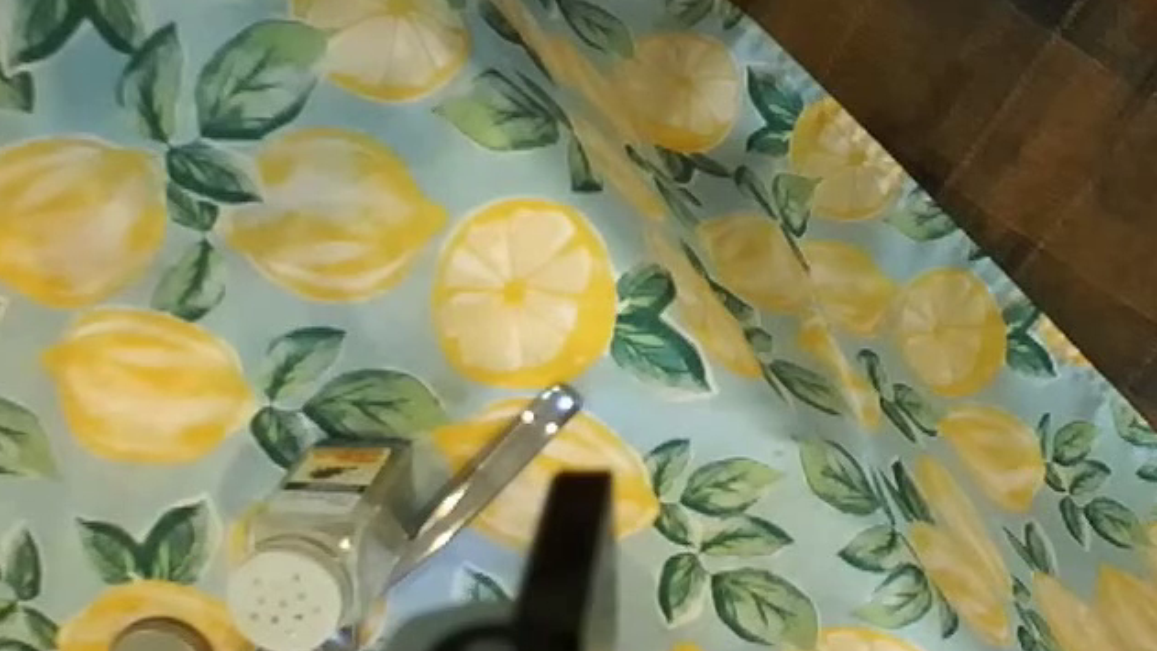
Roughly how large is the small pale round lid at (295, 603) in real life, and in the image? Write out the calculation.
True size: about 3.8 cm
Endpoints: (250, 558), (329, 637)
Apparent size = sqrt((329 - 250)^2 + (637 - 558)^2) = 112 px
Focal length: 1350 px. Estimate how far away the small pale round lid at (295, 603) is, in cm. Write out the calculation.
Depth = focal length * true size / apparent size = 1350 * 3.8 / 112 = 45.8 cm
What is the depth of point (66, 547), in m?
0.569
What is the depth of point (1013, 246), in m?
0.821
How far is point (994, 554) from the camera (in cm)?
70.6
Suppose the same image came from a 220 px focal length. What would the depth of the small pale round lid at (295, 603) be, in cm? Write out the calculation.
Depth = focal length * true size / apparent size = 220 * 3.8 / 112 = 7.5 cm
